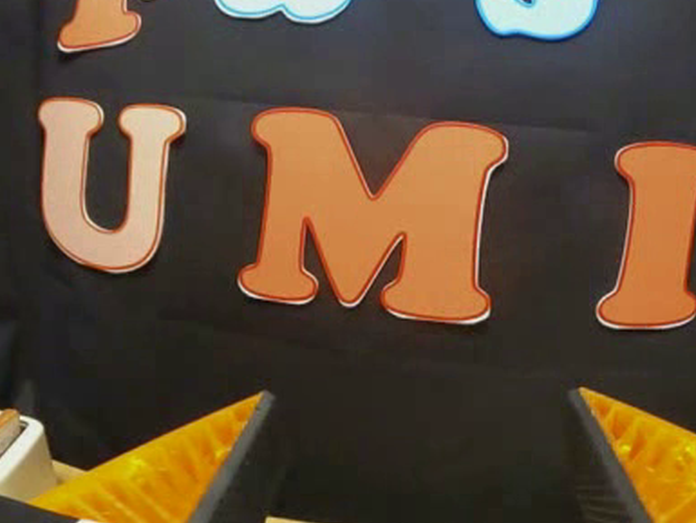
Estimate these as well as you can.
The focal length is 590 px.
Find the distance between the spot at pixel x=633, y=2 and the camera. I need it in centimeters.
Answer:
70.5
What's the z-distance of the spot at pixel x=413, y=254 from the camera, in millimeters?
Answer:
807
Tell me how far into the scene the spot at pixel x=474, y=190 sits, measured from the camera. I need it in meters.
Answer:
0.779
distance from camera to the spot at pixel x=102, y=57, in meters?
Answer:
0.869
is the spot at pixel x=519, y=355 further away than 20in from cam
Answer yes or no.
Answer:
yes
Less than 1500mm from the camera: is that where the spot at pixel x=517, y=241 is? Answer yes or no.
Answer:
yes
